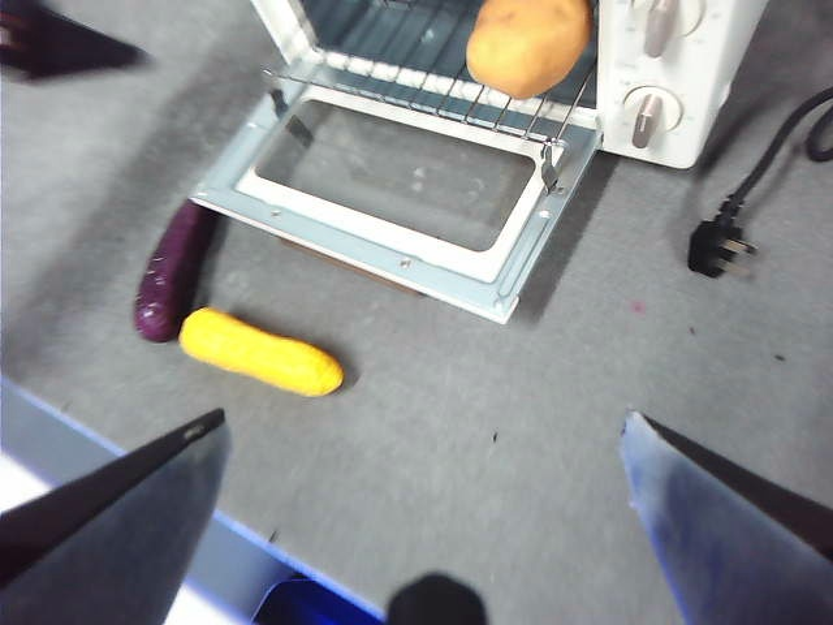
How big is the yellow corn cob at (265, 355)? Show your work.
Real size: about 13.1 cm
Edge pixels: (182, 326), (342, 382)
Size in the image = sqrt((342 - 182)^2 + (382 - 326)^2) = 170 px
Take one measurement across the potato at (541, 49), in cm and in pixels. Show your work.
Real size: about 7.0 cm
Edge pixels: (467, 49), (582, 49)
Size in the image = 582 - 467 = 115 px
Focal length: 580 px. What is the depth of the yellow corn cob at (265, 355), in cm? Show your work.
Distance = focal length * real size / size in the image = 580 * 13.1 / 170 = 44.7 cm
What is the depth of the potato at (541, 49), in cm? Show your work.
Distance = focal length * real size / size in the image = 580 * 7.0 / 115 = 35.3 cm
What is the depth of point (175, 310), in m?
0.47
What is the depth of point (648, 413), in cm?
37.7
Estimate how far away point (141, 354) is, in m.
0.49
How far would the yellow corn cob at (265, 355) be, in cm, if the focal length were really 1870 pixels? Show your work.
Distance = focal length * real size / size in the image = 1870 * 13.1 / 170 = 144.1 cm
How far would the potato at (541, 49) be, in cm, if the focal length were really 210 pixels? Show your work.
Distance = focal length * real size / size in the image = 210 * 7.0 / 115 = 12.8 cm
